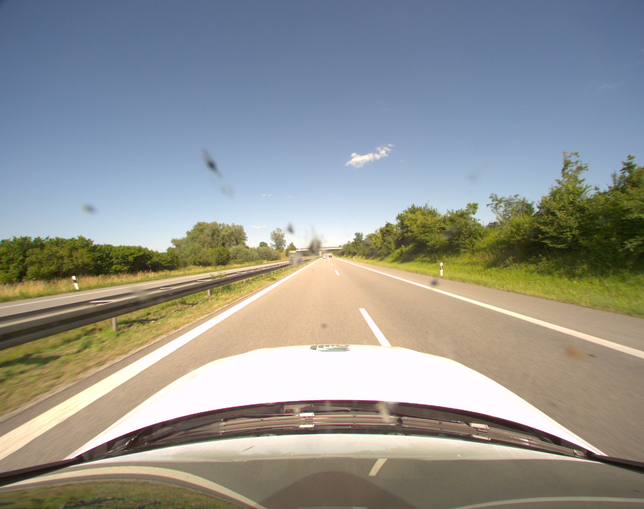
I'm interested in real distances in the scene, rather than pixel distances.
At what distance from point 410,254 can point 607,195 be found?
2156cm

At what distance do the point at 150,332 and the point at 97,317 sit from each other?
0.87m

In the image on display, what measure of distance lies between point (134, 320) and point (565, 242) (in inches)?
684

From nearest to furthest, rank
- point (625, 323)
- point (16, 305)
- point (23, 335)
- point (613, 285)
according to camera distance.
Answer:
1. point (23, 335)
2. point (625, 323)
3. point (613, 285)
4. point (16, 305)

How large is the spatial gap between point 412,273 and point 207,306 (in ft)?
51.6

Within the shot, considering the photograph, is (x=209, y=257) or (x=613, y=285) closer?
(x=613, y=285)

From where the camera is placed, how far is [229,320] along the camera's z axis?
18.6 ft

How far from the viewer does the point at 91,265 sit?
25.3 meters

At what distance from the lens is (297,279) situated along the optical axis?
15440 mm

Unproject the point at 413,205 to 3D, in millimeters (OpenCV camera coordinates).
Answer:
(14924, -7983, 41341)

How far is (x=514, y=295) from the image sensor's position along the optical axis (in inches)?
332

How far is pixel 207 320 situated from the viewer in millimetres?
5612

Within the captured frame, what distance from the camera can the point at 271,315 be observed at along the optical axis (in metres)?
6.14

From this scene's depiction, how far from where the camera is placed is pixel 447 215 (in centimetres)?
2575

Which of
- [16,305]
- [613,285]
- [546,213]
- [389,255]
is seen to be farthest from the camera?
[389,255]

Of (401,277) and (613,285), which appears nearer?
(613,285)

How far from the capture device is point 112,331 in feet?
15.5

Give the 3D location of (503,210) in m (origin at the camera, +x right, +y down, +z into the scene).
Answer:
(15.58, -3.71, 21.15)

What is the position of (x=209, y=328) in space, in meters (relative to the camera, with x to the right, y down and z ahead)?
(-2.48, 1.57, 5.11)

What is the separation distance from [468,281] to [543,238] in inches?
174

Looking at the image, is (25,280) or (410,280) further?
(25,280)

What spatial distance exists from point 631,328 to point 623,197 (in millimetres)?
9099

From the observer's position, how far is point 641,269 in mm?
8736
